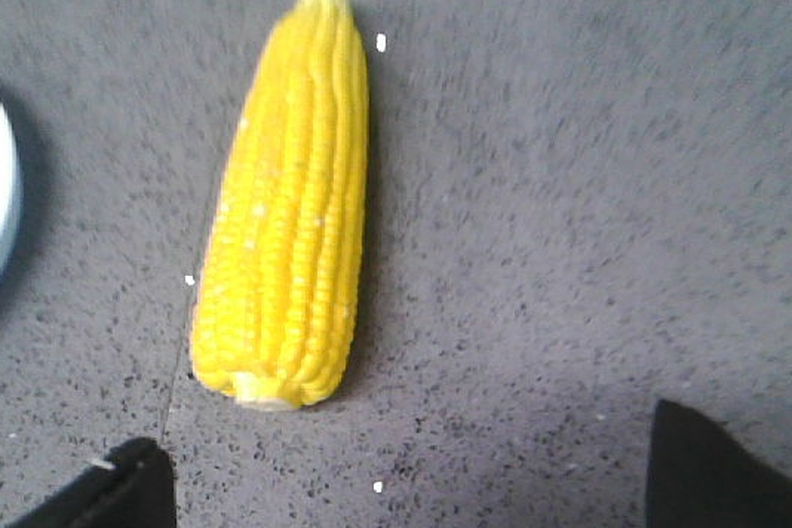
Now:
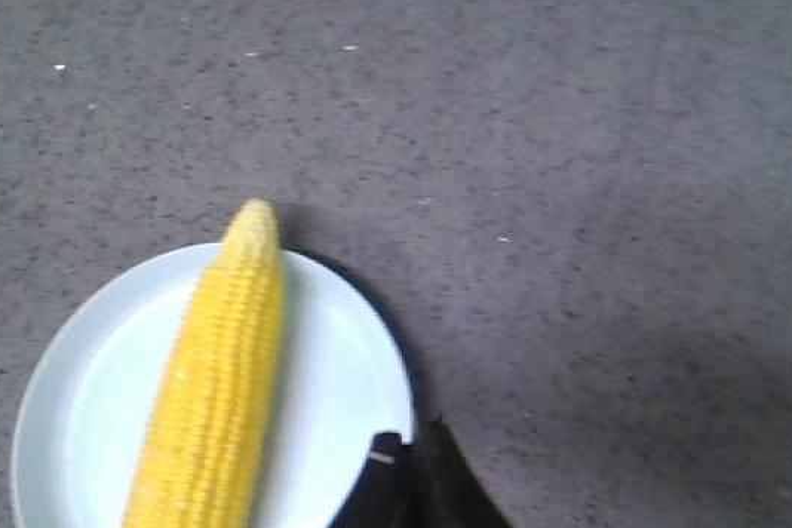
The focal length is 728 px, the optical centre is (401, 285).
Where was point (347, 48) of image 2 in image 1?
out of view
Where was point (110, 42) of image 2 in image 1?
out of view
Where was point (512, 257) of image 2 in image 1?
[141, 23]
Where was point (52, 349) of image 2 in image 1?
out of view
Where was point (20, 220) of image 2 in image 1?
out of view
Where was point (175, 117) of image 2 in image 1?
out of view
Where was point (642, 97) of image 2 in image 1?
out of view
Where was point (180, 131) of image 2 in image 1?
out of view
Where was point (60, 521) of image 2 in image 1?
out of view
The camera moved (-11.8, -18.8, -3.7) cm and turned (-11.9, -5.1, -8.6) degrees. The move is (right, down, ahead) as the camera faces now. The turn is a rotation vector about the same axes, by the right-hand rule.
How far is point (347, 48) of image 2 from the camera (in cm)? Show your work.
Same point in image 1: out of view, so can't triangulate
Depth ≈ 38.4 cm
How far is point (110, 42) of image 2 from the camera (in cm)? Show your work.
Same point in image 1: out of view, so can't triangulate
Depth ≈ 40.4 cm
